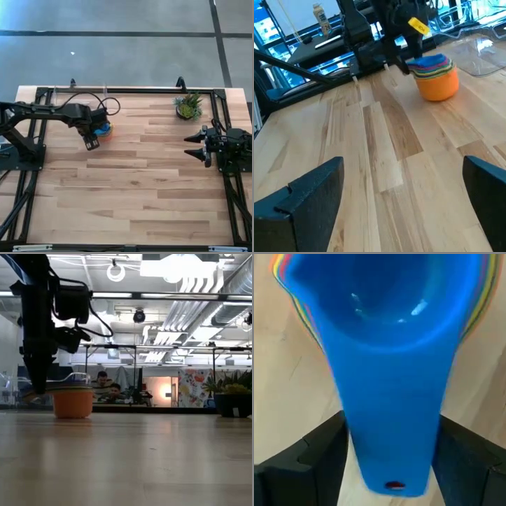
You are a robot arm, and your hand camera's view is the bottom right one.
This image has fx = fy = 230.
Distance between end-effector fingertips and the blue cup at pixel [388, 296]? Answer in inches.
2.4

